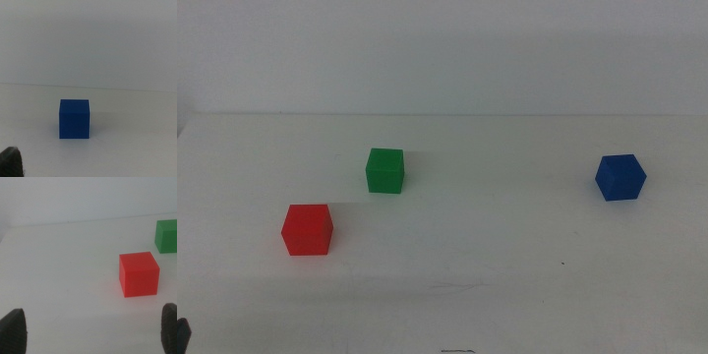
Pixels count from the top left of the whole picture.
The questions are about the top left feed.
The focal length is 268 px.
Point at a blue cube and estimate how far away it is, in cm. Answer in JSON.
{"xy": [73, 119], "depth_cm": 43.5}
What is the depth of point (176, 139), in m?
0.466
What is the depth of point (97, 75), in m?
0.655
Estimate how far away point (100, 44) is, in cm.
62.4
